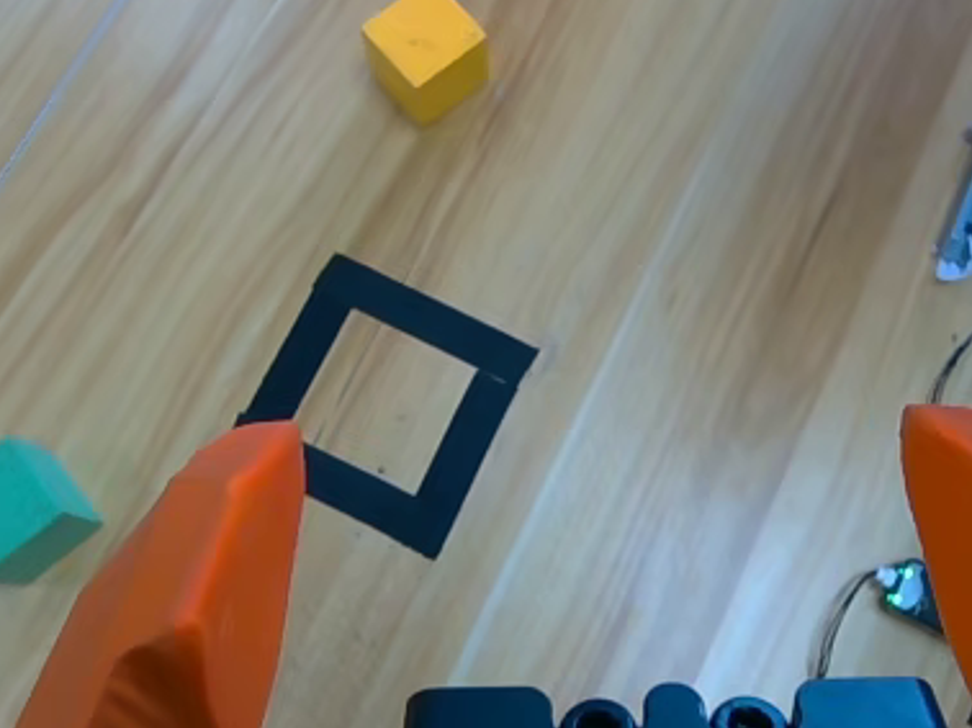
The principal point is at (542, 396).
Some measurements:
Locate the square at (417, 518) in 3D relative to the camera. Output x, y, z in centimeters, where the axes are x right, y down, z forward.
-5.3, 5.2, 42.8

